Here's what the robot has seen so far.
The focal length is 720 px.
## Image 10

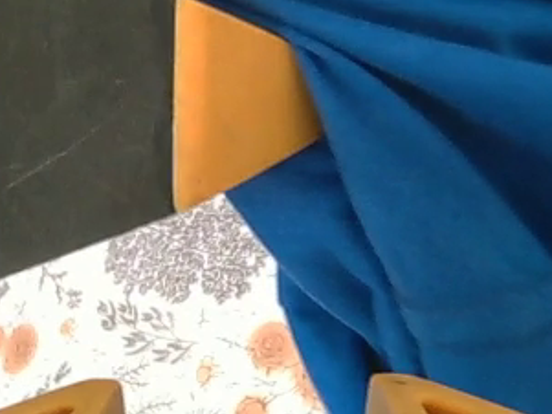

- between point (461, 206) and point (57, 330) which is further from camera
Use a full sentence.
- As for point (461, 206) and point (57, 330), the farther away is point (57, 330).
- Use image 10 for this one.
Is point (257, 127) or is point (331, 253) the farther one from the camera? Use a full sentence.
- Checking point (257, 127) against point (331, 253), the farther from the camera turns out to be point (331, 253).
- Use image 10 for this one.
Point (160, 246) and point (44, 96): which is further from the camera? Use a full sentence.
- Of point (160, 246) and point (44, 96), the one farther from the camera is point (160, 246).
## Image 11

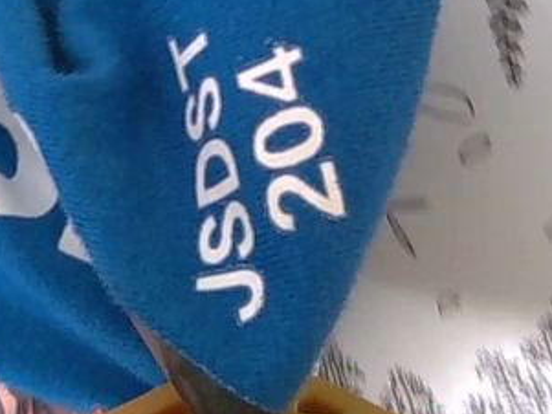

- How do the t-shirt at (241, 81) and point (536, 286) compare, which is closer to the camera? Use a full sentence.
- Of the t-shirt at (241, 81) and point (536, 286), the lower depth value goes to the t-shirt at (241, 81).
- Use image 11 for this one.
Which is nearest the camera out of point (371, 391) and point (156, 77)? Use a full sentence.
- Comparing point (371, 391) with point (156, 77), the nearer to the camera is point (156, 77).
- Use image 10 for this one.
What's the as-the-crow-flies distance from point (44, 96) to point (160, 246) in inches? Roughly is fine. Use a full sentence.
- distance from point (44, 96) to point (160, 246) is roughly 16 in
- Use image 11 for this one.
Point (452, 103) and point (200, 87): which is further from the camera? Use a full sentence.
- Of the two, point (452, 103) and point (200, 87), the farther is point (452, 103).
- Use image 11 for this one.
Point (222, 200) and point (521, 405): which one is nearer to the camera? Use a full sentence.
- Of point (521, 405) and point (222, 200), the one nearer the lens is point (222, 200).
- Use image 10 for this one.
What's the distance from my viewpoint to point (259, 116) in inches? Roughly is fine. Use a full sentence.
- Point (259, 116) sits 5 in from the camera.
